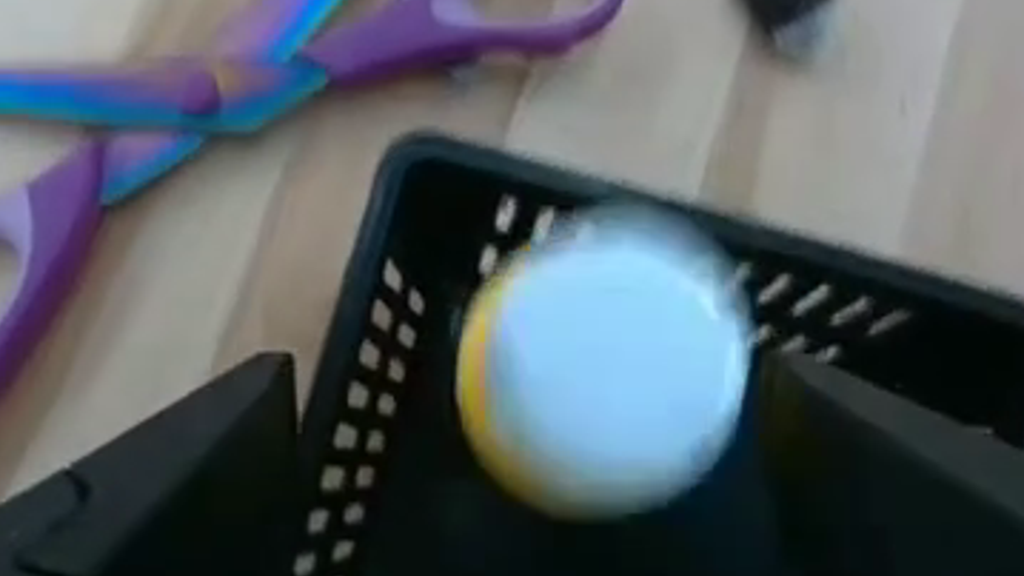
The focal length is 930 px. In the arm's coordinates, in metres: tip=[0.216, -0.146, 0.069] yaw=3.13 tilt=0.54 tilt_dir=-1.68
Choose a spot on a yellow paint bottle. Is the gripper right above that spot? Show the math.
Yellow paint bottle: at (603, 360)
Going straight down, the gripper lands at: (532, 385)
Offset right in the image ~ 0.005 m
Offset up in the image ~ 0.002 m
Image right, in the arm's axes = (cos(yaw), sin(yaw)) = (cos(3.13), sin(3.13)) = (-1.000, 0.012)
Image up, in the arm's axes = (-sin(yaw), cos(yaw)) = (-0.012, -1.000)
Move = offset right * image right + offset up * image up = 0.005 * (-1.000, 0.012) + 0.002 * (-0.012, -1.000) = (-0.005, -0.002) m
New position = tip + move = (0.216, -0.146) + (-0.005, -0.002) = (0.211, -0.148) m
Distance to move = sqrt((-0.005)**2 + (-0.002)**2) = 0.005 m
Lined up (within 0.02 m)? 0.005 < 0.02, so yes
